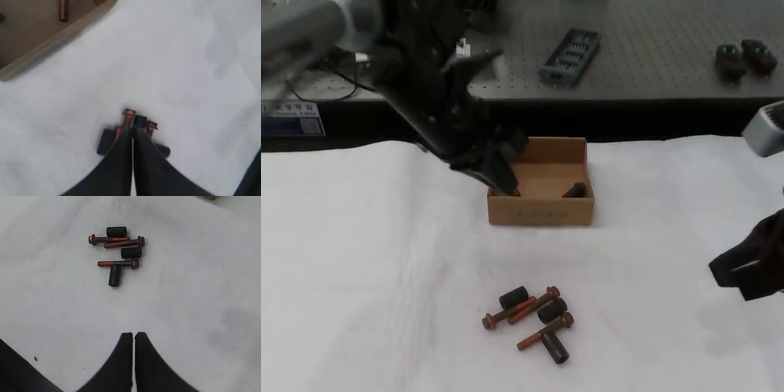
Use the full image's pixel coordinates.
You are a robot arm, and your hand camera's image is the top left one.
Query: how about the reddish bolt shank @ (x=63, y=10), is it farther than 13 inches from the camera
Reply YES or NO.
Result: NO
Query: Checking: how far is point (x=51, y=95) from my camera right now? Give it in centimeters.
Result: Approximately 24.3 centimeters.
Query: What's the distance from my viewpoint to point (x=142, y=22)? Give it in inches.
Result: Roughly 11.7 inches from the viewpoint.
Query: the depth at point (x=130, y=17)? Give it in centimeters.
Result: Somewhere near 28.6 centimeters.
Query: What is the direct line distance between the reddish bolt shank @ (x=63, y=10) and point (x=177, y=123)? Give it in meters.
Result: They're about 0.232 meters apart.
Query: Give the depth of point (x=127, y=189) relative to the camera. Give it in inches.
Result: The camera is 2.5 inches from point (x=127, y=189).
